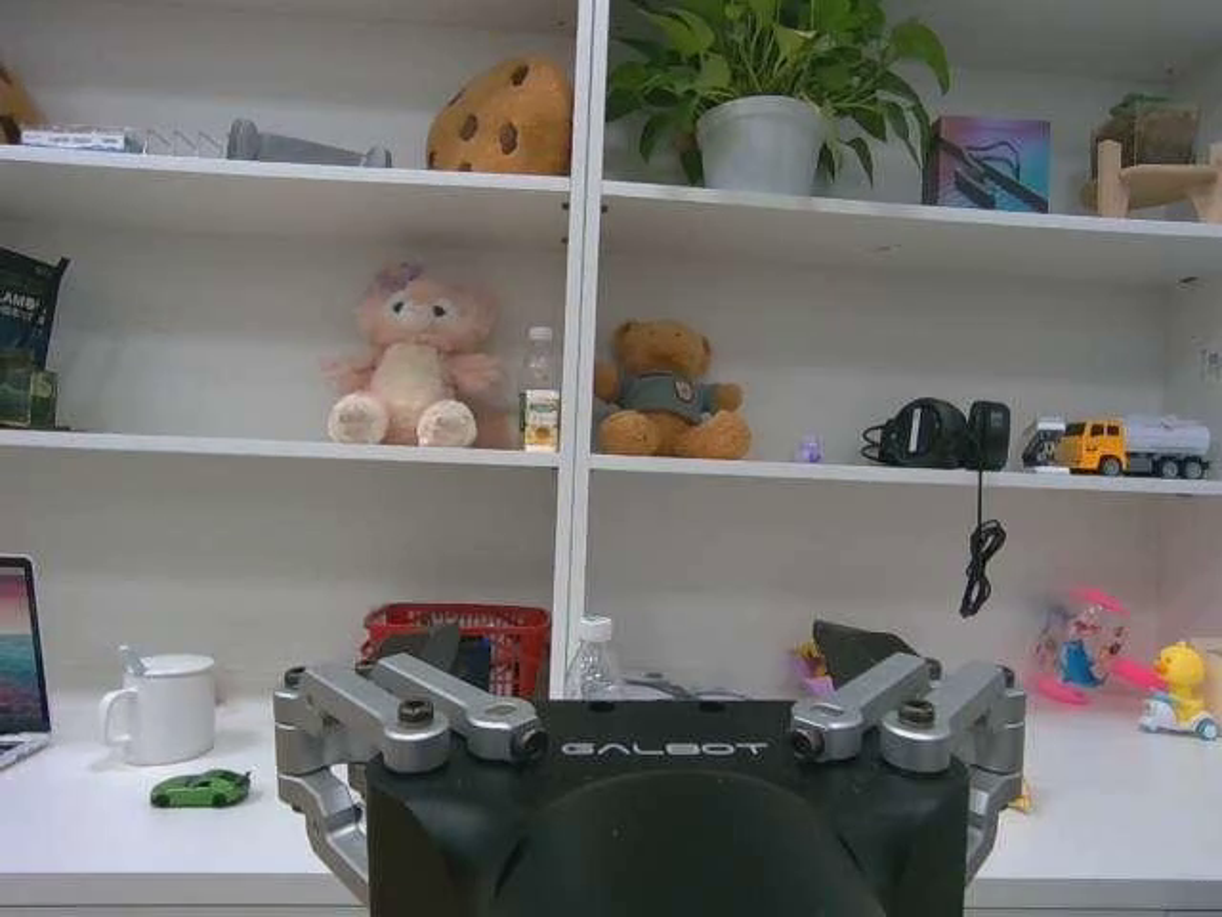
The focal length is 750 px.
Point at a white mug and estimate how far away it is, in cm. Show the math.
Position in the image: (165, 709)
Opposite edges: (155, 764), (161, 653)
Apparent span = √((161 − 155)² + (764 − 653)²) = 111 px
Real span ≈ 11.3 cm
Distance = focal length × real span / apparent span = 750 × 11.3 / 111 = 76.4 cm
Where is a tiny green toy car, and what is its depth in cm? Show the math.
Position in the image: (199, 786)
Opposite edges: (151, 790), (248, 787)
Apparent span = √((248 − 151)² + (790 − 787)²) = 97 px
Real span ≈ 8.4 cm
Distance = focal length × real span / apparent span = 750 × 8.4 / 97 = 64.9 cm
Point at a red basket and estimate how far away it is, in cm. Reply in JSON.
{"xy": [520, 650], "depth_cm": 97.8}
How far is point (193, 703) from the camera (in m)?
0.79
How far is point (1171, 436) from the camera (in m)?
1.10
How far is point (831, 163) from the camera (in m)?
1.19
